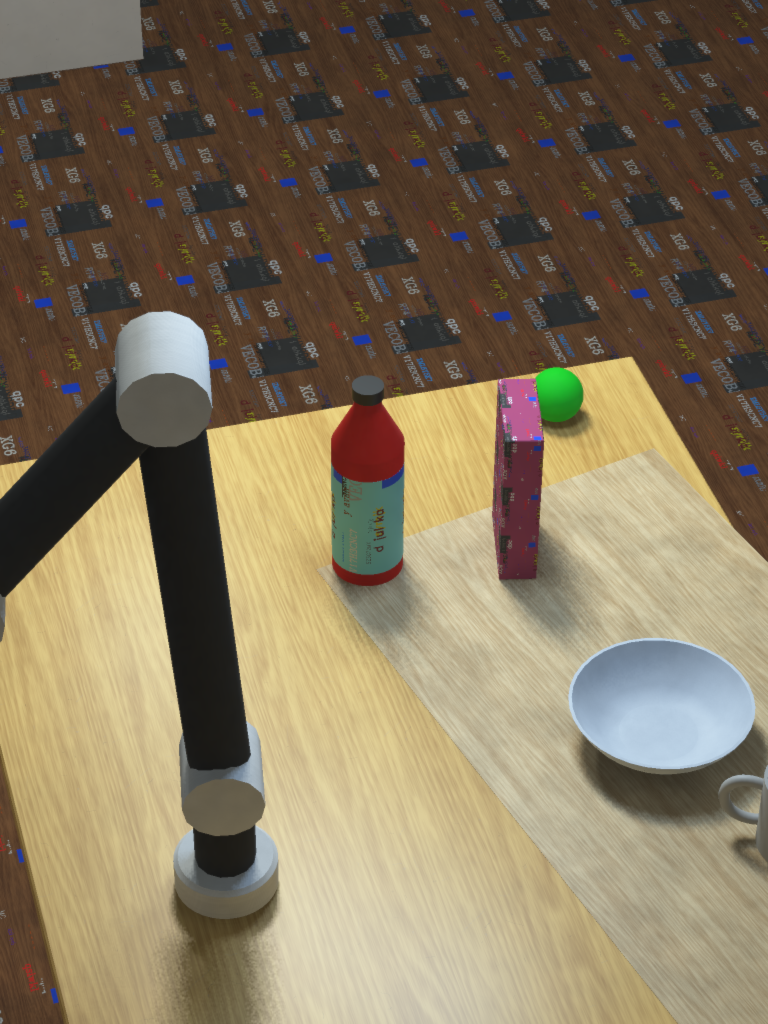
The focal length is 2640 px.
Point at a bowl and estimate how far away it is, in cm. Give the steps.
Pixel: (661, 705)
Edge pixels: (569, 706), (754, 706)
Size in the image = 754 - 569 = 185 px
Real size ~ 16.7 cm
Depth = focal length * real size / size in the image = 2640 * 16.7 / 185 = 238.3 cm
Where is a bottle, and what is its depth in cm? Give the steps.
Pixel: (367, 489)
Edge pixels: (331, 480), (403, 480)
Size in the image = 403 - 331 = 72 px
Real size ~ 6.8 cm
Depth = focal length * real size / size in the image = 2640 * 6.8 / 72 = 249.3 cm
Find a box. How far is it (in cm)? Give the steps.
Pixel: (517, 478)
Edge pixels: (513, 578), (522, 379)
Size in the image = sqrt((522 - 513)**2 + (578 - 379)**2) = 199 px
Real size ~ 19.6 cm
Depth = focal length * real size / size in the image = 2640 * 19.6 / 199 = 260.0 cm
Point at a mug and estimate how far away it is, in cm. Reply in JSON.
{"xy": [745, 815], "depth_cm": 230.0}
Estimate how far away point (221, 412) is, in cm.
392.5
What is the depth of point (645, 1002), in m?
2.17
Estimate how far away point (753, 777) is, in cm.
227.1
